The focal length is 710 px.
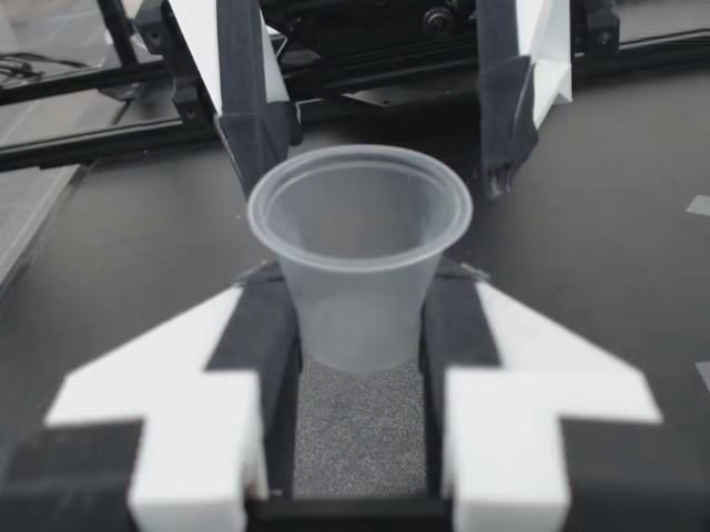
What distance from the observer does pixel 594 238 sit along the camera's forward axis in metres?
0.41

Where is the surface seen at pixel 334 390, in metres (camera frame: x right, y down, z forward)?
(-0.009, 0.057, 0.350)

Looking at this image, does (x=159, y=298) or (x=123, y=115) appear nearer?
(x=159, y=298)

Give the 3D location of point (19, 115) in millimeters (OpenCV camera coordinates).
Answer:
(-358, -173, 761)

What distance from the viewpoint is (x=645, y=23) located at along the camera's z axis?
24.53 inches

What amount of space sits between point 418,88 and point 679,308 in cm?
29.4

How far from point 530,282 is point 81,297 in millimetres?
284

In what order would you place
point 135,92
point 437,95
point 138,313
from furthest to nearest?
point 135,92, point 437,95, point 138,313

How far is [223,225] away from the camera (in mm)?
498

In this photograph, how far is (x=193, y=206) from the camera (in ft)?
1.74

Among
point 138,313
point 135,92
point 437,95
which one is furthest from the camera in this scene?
point 135,92

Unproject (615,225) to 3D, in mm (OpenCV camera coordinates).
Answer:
(154, -30, 414)

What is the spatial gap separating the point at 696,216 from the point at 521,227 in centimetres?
9.8

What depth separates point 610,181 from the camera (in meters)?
0.45

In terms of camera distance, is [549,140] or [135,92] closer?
[549,140]

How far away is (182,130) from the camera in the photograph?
0.61 m

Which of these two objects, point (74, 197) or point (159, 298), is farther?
point (74, 197)

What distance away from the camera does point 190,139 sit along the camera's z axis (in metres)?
0.62

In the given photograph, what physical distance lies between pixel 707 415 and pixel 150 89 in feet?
2.06

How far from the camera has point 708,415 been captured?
29.8cm

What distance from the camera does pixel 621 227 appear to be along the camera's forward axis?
1.347 feet

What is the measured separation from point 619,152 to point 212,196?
0.964ft

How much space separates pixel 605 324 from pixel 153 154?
0.42 metres
